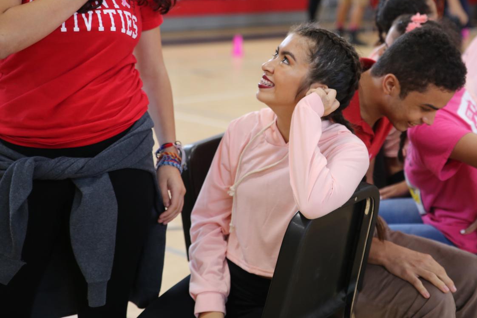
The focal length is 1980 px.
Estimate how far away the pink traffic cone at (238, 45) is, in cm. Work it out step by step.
Edges: (237, 34), (237, 57)
Real size ~ 18.0 cm
Size in the image = 57 - 34 = 23 px
Distance = focal length * real size / size in the image = 1980 * 18.0 / 23 = 1549.6 cm
